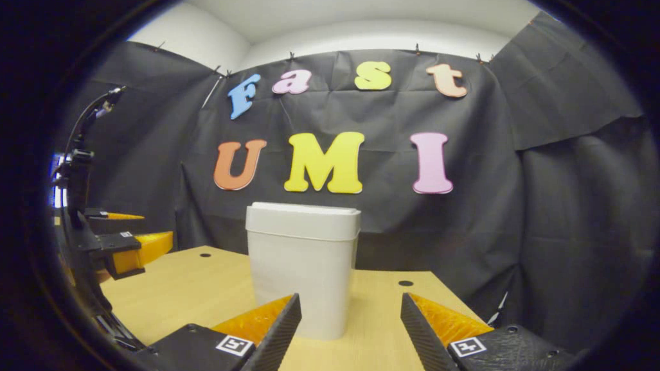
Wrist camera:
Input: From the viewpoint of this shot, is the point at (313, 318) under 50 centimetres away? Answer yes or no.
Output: yes
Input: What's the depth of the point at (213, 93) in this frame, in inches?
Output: Looks like 43.4 inches.
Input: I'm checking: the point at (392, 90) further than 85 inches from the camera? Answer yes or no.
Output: no
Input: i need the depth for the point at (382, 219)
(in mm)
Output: Approximately 790 millimetres.
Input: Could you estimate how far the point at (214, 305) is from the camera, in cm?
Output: 37.8 centimetres or so.
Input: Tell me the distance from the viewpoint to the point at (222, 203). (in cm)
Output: Around 95.8 centimetres.
